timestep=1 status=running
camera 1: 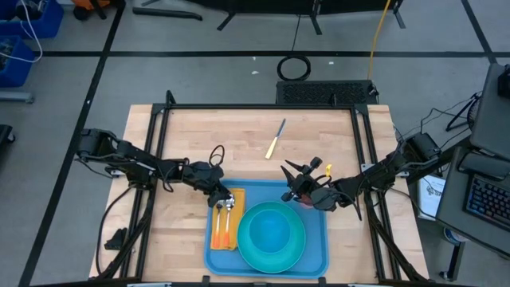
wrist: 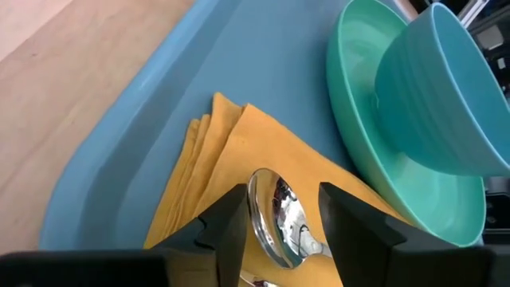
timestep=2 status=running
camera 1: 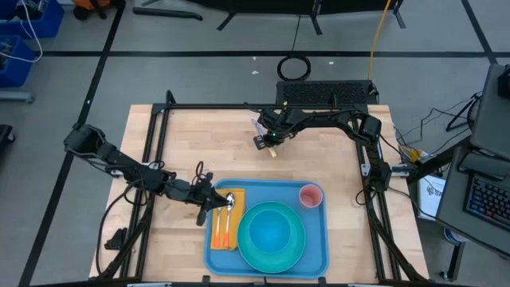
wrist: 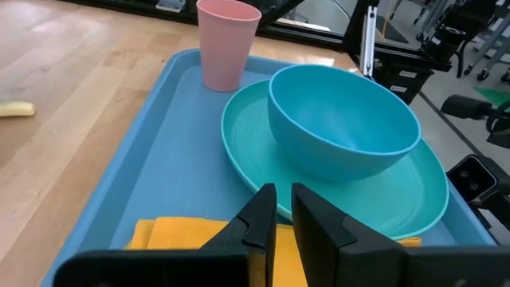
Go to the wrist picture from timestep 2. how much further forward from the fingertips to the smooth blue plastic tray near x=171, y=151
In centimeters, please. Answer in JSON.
{"estimate_cm": 16.4}

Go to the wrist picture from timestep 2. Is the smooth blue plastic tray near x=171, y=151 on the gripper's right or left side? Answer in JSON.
{"estimate": "left"}

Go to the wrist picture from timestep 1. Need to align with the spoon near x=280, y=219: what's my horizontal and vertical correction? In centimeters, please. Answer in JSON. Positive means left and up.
{"left_cm": -0.1, "up_cm": -1.5}

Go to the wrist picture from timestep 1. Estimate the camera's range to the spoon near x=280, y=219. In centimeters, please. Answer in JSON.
{"estimate_cm": 11.5}

